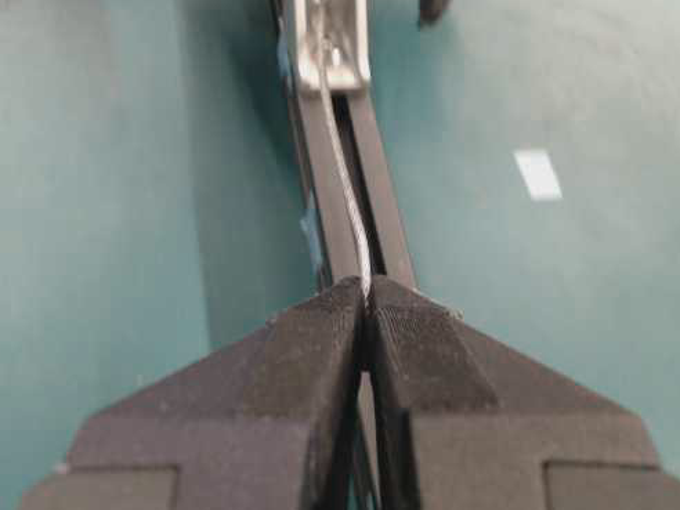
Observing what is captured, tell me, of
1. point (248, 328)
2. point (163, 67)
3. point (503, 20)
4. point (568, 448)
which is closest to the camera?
point (568, 448)

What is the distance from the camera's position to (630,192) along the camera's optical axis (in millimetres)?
274

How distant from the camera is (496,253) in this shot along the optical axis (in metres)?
0.254

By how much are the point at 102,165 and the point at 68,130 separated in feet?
0.055

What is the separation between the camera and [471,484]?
6.1 cm

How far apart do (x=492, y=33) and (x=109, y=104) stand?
0.133 metres

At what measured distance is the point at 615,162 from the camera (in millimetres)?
280

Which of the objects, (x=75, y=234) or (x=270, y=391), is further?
(x=75, y=234)

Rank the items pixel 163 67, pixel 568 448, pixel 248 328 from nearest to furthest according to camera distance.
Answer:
1. pixel 568 448
2. pixel 248 328
3. pixel 163 67

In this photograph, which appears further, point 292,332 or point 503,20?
point 503,20

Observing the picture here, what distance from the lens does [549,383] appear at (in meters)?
0.076

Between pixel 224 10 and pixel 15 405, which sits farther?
pixel 224 10

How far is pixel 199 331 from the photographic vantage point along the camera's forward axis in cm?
22.9

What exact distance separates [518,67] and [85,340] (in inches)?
8.28

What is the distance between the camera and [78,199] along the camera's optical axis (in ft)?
0.811

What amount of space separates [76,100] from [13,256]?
0.059 meters

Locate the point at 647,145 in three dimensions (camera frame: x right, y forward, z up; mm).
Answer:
(100, 286, 36)

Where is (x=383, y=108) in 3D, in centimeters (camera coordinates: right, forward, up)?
(1.4, 28.1, 4.7)

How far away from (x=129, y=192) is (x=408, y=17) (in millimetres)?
120

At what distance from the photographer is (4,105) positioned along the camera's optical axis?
263mm

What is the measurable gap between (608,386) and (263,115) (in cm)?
17.6

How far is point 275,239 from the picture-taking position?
0.812 ft

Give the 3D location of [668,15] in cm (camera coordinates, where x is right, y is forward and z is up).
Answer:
(12.1, 32.5, 8.8)
